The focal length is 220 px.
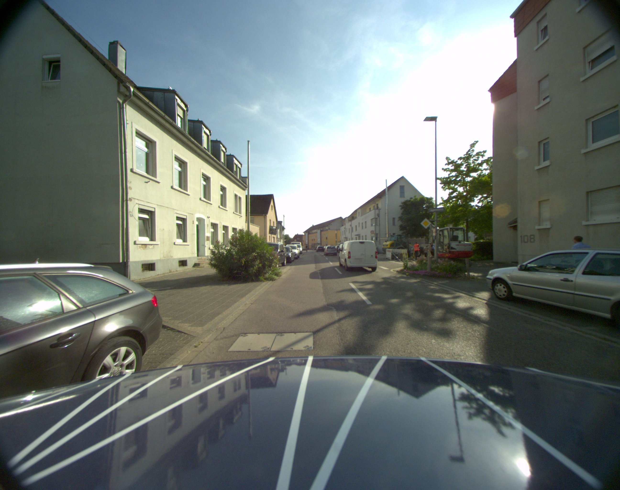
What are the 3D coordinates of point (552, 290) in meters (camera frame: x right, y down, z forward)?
(4.99, 0.89, 4.50)

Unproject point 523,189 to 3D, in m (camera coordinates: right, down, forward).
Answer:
(10.46, -2.87, 10.74)

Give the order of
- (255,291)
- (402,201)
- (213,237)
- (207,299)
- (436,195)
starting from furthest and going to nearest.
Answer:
1. (402,201)
2. (213,237)
3. (436,195)
4. (255,291)
5. (207,299)

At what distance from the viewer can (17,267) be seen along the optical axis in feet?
27.8

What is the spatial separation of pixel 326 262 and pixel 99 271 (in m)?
16.9

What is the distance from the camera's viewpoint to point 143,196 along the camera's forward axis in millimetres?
9704

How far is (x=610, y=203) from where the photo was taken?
7.65 m

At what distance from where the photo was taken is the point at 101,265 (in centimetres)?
838

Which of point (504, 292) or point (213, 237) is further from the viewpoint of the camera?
point (213, 237)

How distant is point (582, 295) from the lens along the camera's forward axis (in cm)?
399

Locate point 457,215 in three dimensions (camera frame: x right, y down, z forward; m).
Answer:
(13.63, -2.95, 20.31)

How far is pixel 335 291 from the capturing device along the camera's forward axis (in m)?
8.19

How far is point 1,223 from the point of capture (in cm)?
851

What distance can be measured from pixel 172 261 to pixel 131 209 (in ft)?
11.2

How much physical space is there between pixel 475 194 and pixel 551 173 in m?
9.26

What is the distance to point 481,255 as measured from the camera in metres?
20.2

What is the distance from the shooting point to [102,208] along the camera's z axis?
839 cm

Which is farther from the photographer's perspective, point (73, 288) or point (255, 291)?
point (255, 291)

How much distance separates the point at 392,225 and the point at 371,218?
3929 mm

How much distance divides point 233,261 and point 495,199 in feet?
61.4

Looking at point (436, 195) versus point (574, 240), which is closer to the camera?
point (574, 240)

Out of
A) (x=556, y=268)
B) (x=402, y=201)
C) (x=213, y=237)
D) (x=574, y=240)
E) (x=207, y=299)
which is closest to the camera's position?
(x=556, y=268)

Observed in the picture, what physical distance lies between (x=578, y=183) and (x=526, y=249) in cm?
334
